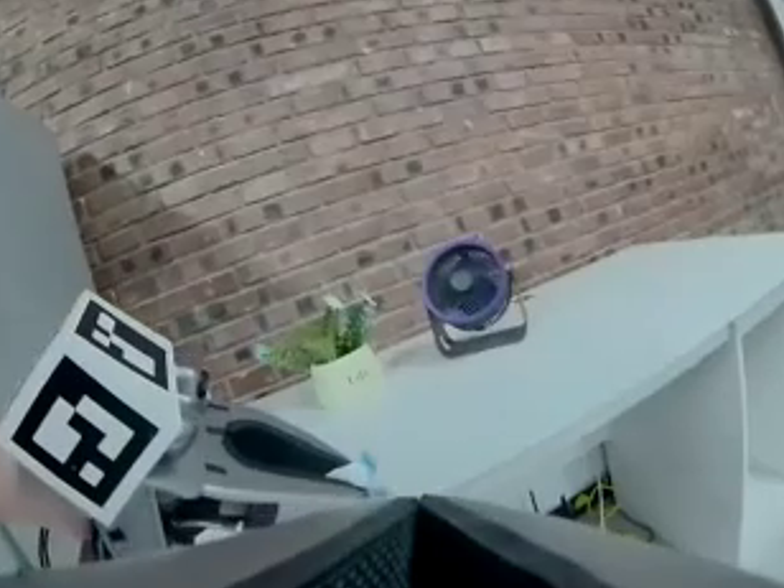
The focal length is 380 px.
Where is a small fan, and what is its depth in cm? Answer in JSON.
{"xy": [464, 278], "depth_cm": 63.3}
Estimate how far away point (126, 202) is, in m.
0.740
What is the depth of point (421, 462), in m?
0.393
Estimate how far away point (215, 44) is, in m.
0.760
